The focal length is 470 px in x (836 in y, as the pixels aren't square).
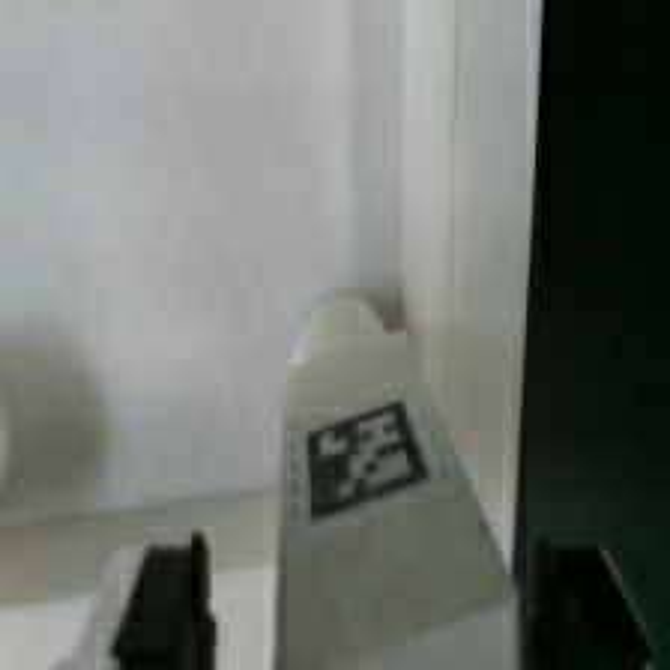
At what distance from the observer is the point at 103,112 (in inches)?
5.03

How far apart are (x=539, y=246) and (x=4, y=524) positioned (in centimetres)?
17.2

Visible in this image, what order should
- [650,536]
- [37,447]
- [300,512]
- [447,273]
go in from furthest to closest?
1. [650,536]
2. [37,447]
3. [447,273]
4. [300,512]

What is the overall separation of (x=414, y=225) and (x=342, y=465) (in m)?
0.057

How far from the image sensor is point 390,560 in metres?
0.071

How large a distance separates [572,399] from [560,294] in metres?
0.022

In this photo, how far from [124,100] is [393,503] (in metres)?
0.098

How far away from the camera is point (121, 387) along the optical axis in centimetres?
14.1

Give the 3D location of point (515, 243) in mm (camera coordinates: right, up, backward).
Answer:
(45, 12, -121)

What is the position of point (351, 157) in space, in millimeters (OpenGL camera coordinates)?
(3, 28, -137)

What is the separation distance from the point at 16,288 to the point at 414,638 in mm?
126

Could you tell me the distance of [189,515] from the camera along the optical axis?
144 mm

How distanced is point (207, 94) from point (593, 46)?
113 mm

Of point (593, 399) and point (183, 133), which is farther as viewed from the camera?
point (593, 399)

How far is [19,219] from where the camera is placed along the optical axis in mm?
130

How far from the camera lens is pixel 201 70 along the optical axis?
129 millimetres

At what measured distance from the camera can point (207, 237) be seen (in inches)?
5.37

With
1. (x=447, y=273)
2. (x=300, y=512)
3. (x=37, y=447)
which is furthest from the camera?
(x=37, y=447)

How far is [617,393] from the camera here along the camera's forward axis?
0.162 metres

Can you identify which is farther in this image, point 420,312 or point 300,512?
point 420,312

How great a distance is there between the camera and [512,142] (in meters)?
0.117

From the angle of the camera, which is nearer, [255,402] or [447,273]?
[447,273]

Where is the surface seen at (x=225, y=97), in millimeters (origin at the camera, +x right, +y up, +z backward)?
(-31, 36, -131)
